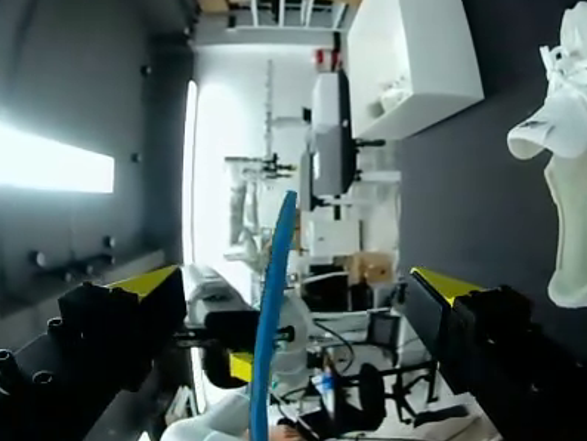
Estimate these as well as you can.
What's the distance from my viewpoint to point (101, 126)?
Options: 2.9 ft | 5.6 ft | 10.7 ft | 1.5 ft
-> 10.7 ft
What's the length of the vector from point (235, 46) to point (136, 241)?
Options: 22.1 ft | 11.5 ft
-> 11.5 ft
What's nearer the camera in this picture, point (163, 144) or point (340, 119)?
Options: point (163, 144) | point (340, 119)
-> point (340, 119)
